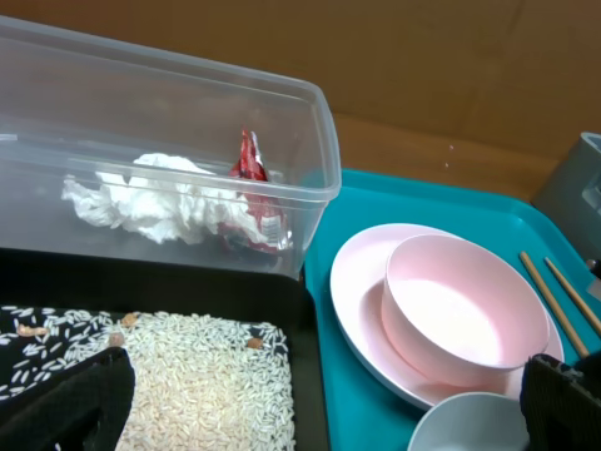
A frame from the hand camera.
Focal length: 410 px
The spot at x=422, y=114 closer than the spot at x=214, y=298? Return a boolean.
false
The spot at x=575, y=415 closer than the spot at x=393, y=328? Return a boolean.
true
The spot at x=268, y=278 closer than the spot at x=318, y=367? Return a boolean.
false
